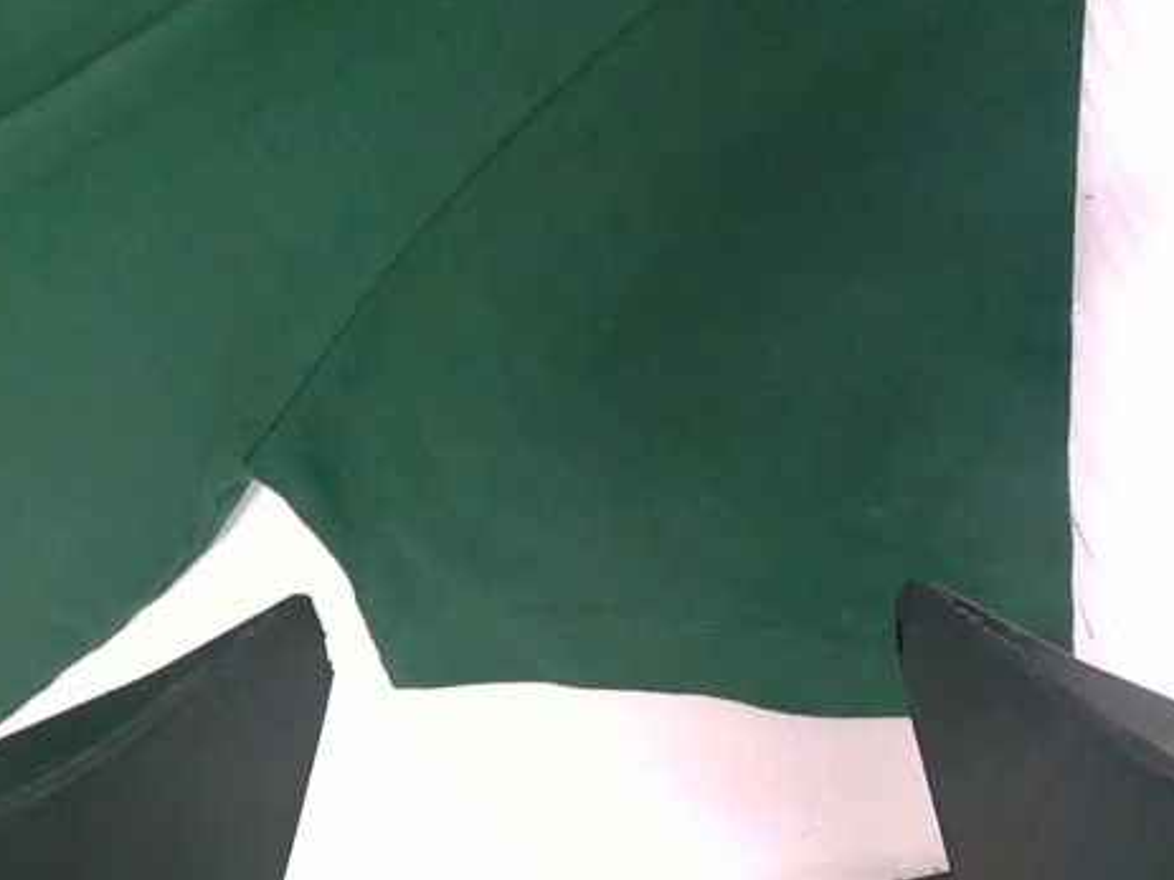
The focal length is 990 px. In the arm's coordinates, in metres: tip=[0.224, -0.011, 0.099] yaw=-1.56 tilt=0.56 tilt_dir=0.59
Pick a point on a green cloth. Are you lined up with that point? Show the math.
Green cloth: at (594, 229)
Spot straight below the gripper: (741, 418)
Error right in the picture: about -0.035 m
Error up in the picture: about 0.040 m
Picture right, in the arm's axes = (cos(yaw), sin(yaw)) = (cos(-1.56), sin(-1.56)) = (0.011, -1.000)
Picture up, in the arm's axes = (-sin(yaw), cos(yaw)) = (1.000, 0.011)
Move = error right * picture right + error up * picture up = -0.035 * (0.011, -1.000) + 0.040 * (1.000, 0.011) = (0.040, 0.035) m
New position = tip + move = (0.224, -0.011) + (0.040, 0.035) = (0.264, 0.024) m
Distance to move = sqrt(0.040^2 + 0.035^2) = 0.053 m
Lined up (within 0.02 m)? 0.053 >= 0.02, so no
